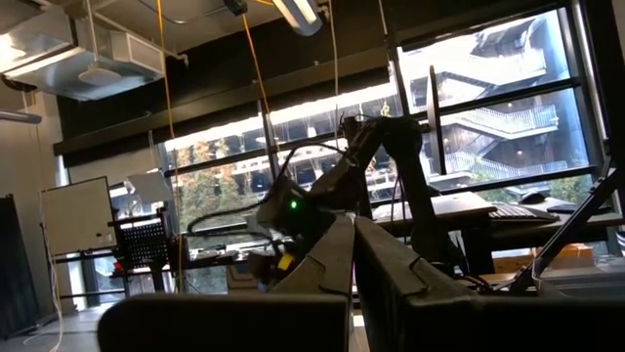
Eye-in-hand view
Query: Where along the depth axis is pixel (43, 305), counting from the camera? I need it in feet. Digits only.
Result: 11.9
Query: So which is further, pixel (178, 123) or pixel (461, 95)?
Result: pixel (178, 123)
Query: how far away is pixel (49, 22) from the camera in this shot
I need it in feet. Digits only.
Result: 8.6
